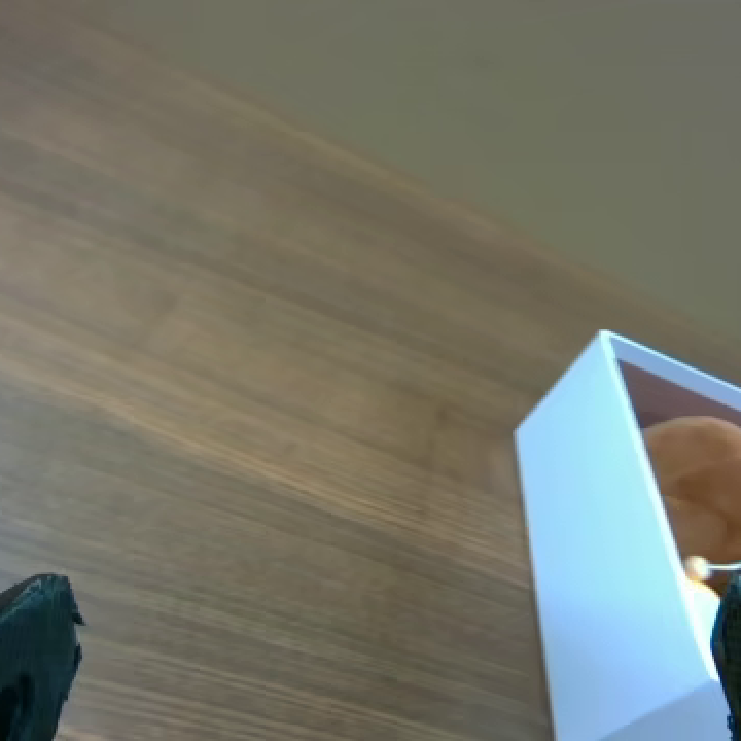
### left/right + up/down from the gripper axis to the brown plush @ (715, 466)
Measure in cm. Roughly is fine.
Right: 16 centimetres; down: 12 centimetres.

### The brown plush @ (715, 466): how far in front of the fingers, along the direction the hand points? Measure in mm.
~210 millimetres.

